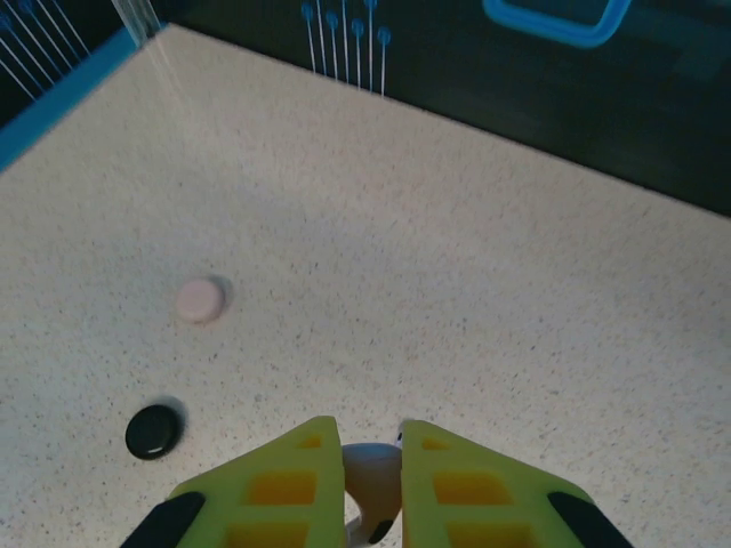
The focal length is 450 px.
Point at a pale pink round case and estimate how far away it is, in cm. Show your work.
Pixel: (201, 299)
Edge pixels: (190, 322), (211, 280)
Apparent size = sqrt((211 - 190)**2 + (322 - 280)**2) = 47 px
Actual size ~ 4.8 cm
Depth = focal length * actual size / apparent size = 450 * 4.8 / 47 = 46.0 cm
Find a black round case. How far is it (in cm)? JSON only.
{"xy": [153, 432], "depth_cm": 40.0}
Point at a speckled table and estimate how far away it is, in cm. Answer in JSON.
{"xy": [480, 251], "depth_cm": 49.8}
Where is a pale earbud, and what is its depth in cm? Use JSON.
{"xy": [368, 475], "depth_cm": 8.8}
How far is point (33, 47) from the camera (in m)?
0.612
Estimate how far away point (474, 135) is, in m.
0.576
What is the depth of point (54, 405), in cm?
43.2
